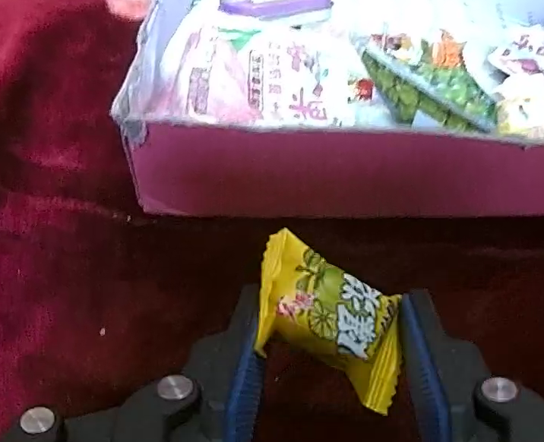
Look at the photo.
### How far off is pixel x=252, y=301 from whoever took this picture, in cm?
10.7 cm.

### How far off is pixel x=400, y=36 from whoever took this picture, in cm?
21.0 cm.

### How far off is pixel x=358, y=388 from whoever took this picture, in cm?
10.8 cm.

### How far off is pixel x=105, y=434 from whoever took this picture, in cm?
7.5 cm.

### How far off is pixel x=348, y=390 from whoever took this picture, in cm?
14.2 cm.

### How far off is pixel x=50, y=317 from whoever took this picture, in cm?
14.4 cm.

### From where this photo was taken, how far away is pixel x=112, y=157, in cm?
17.8 cm.

